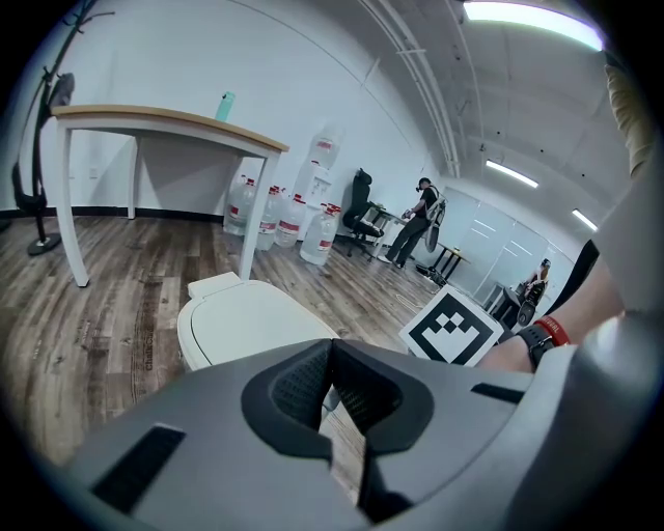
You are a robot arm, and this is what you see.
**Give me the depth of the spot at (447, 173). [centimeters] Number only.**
448.5

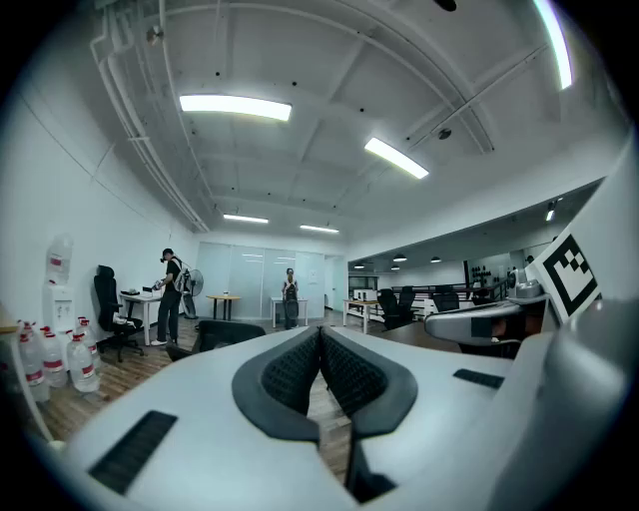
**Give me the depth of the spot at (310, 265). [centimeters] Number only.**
661.1

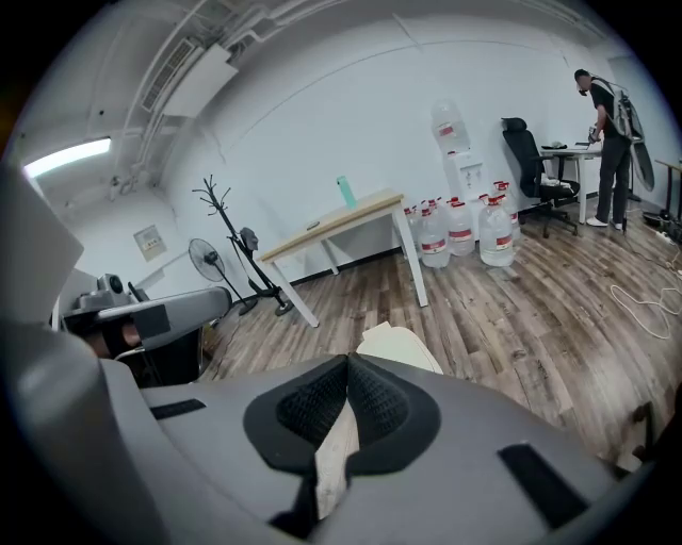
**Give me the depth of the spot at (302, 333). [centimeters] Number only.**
156.6

